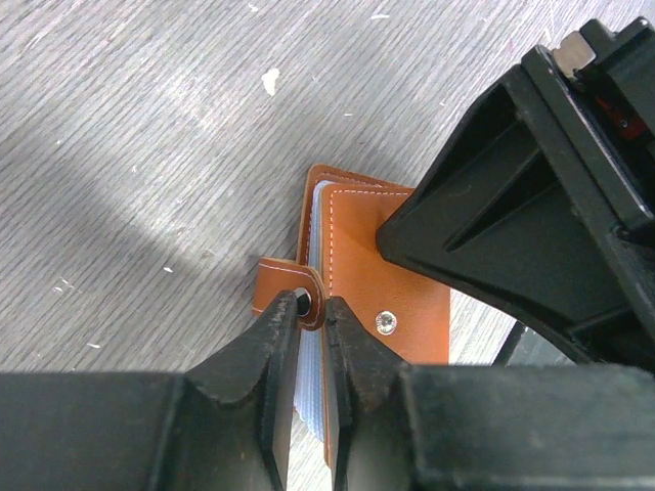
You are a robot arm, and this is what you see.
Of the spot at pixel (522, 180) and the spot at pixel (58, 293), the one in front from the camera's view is the spot at pixel (522, 180).
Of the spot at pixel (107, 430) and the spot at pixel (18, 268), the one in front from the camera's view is the spot at pixel (107, 430).
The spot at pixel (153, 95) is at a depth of 15.1 cm.
